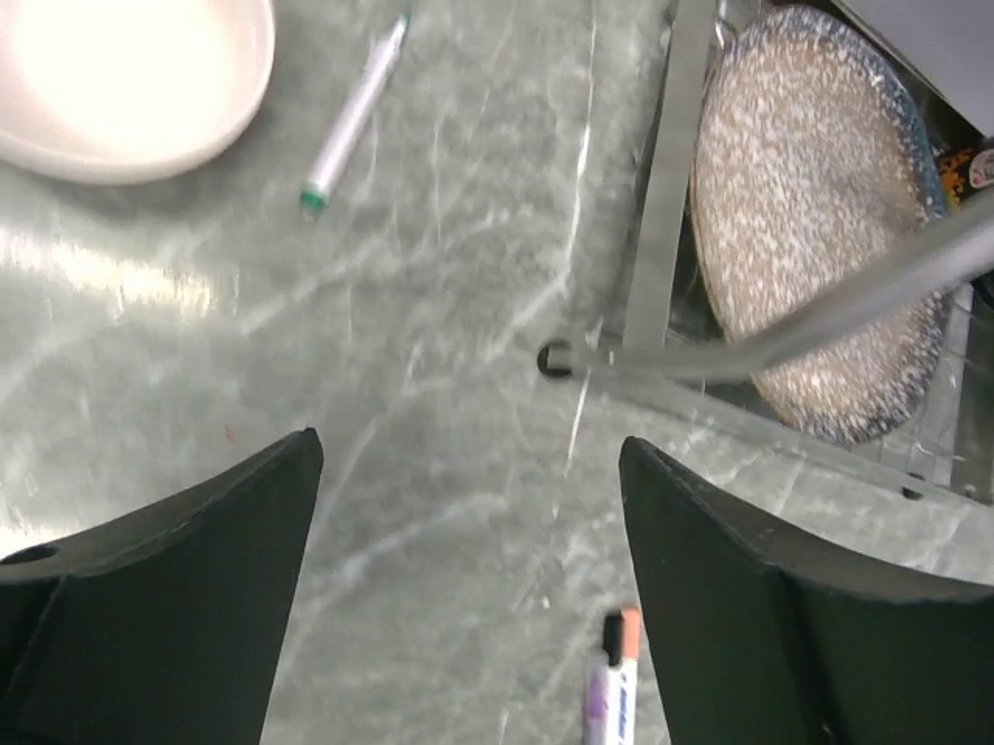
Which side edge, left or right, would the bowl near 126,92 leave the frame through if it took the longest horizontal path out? right
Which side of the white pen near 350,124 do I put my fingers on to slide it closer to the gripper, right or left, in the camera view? left
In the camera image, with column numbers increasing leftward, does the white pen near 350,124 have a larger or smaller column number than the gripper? larger
